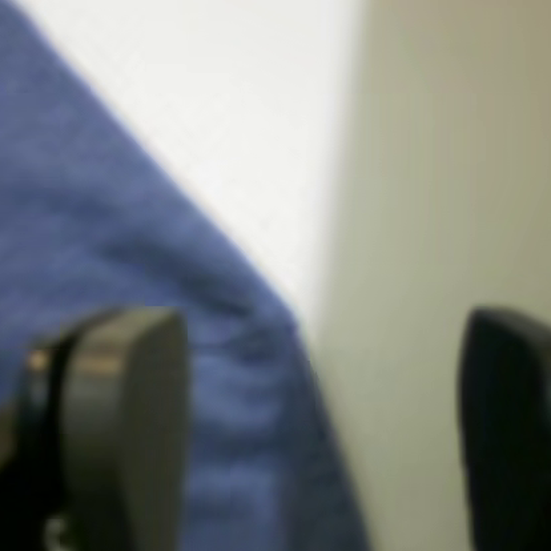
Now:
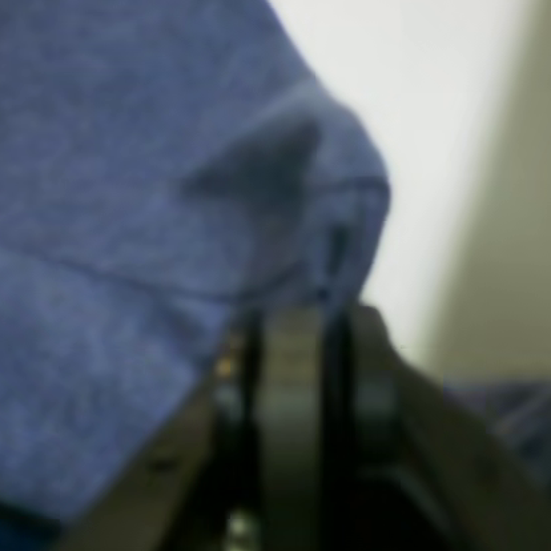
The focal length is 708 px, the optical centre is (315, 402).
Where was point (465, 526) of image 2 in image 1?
on the gripper
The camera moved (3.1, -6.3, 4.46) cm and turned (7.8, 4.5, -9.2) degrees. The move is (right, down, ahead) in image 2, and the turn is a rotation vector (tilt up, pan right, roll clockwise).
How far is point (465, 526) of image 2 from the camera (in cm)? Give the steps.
Same point in image 1: it moves with the camera, so can't triangulate
Depth by eye ≈ 7.2 cm
